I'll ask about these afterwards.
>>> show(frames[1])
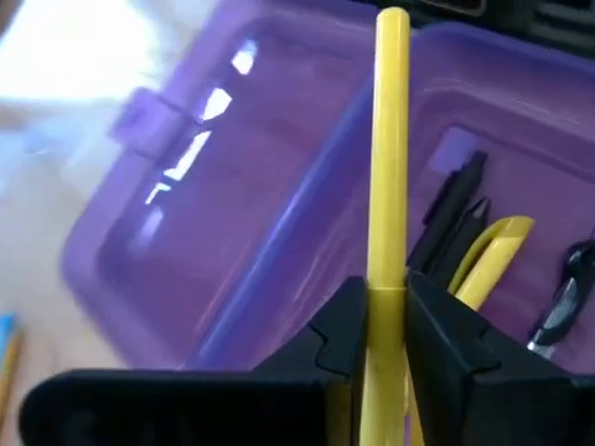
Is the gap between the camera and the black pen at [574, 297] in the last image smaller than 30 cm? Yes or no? yes
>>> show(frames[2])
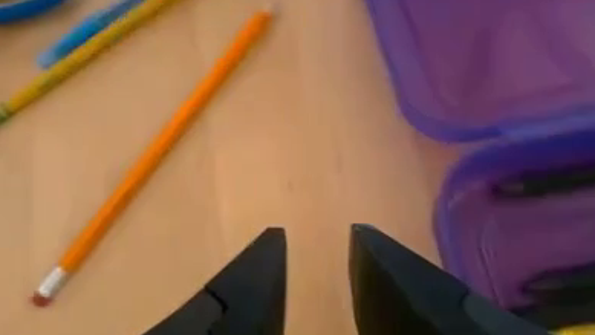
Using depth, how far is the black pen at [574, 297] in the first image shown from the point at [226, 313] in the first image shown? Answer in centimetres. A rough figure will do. 17
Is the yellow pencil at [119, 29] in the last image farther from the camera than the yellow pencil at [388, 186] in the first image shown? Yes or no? yes
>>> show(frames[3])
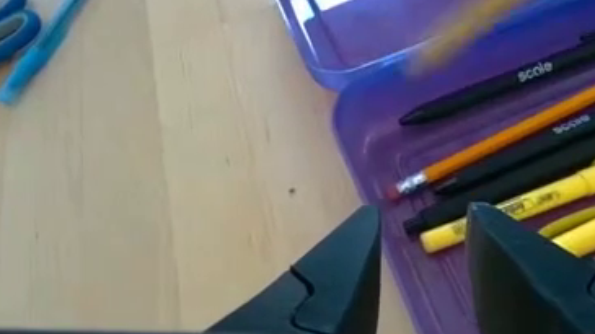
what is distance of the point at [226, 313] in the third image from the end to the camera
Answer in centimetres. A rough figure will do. 22
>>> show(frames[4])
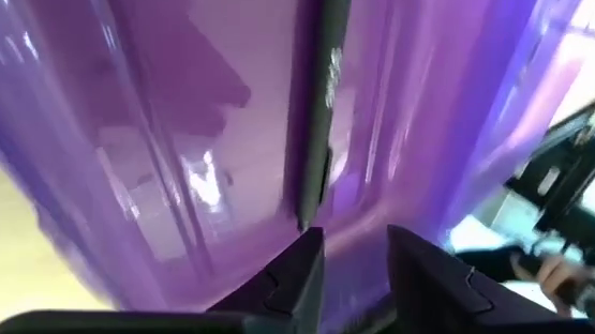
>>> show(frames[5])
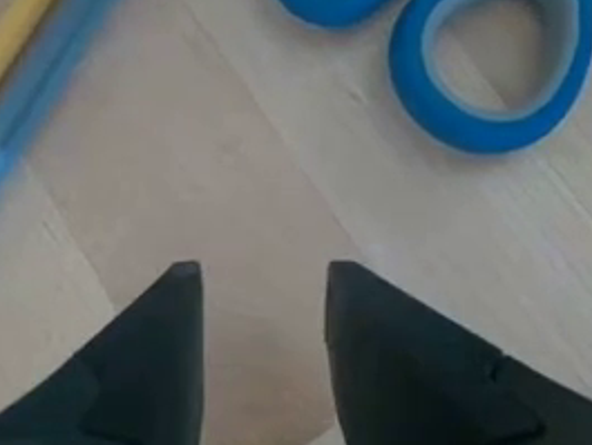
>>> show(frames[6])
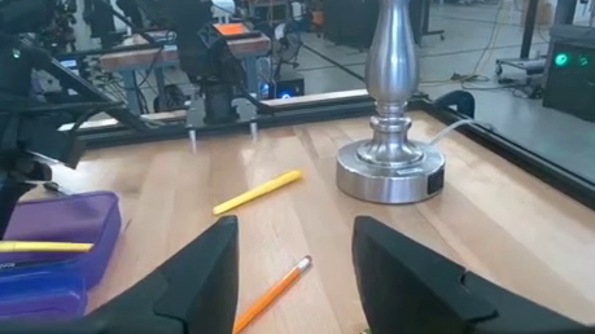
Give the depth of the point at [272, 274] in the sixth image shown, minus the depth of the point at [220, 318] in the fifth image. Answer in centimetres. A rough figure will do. 22
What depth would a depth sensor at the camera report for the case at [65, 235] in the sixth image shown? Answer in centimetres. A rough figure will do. 42
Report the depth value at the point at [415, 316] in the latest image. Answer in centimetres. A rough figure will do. 8
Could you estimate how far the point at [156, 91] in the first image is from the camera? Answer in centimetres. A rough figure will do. 30
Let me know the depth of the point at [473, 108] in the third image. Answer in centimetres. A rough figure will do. 27
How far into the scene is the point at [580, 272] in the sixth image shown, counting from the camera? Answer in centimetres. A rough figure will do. 35
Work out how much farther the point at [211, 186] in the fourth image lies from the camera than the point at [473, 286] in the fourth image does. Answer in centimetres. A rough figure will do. 7
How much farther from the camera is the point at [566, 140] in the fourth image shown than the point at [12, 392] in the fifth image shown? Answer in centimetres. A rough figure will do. 36
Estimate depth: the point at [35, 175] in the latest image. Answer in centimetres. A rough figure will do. 37
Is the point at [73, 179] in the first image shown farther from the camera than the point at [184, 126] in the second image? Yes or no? yes
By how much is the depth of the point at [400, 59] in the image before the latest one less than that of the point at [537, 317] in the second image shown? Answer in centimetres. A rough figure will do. 6
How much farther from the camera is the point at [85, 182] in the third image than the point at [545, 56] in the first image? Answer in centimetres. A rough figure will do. 13
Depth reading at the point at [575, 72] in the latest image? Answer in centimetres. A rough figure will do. 315
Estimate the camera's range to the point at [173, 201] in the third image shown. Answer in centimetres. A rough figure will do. 29
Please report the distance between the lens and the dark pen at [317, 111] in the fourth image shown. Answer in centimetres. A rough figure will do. 13
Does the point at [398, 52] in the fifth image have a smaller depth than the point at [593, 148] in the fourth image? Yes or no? yes
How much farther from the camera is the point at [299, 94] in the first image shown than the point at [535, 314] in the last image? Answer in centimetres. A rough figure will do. 18
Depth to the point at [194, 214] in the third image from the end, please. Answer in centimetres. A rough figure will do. 13
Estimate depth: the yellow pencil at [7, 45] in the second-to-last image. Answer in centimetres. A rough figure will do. 14
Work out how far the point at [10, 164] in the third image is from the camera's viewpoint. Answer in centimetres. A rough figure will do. 33
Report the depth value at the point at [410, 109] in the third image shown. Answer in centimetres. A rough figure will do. 27
